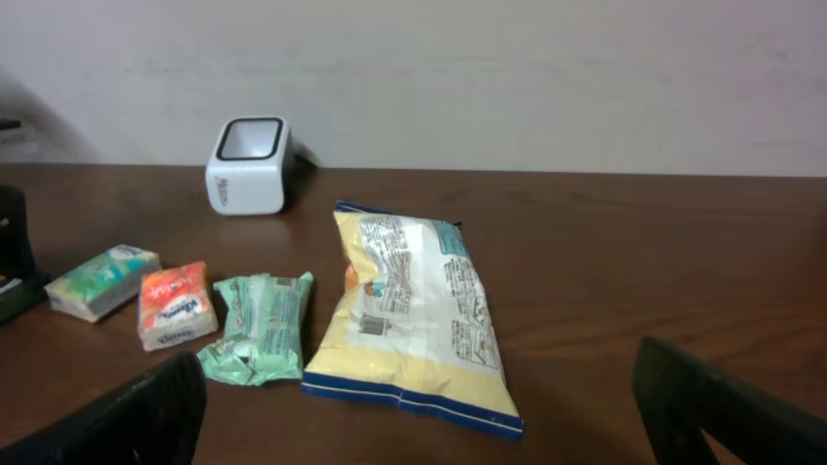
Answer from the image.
Q1. Quick one: is the teal packet leftward of the tool tip? (Y/N)
A1. Y.

Q2. Find: distance between gripper tips and the bag near (406, 355).
A2. 6.0 inches.

Q3. How far is the teal packet in front of your fingers, counting only the direction they point?
A3. 5.7 inches.

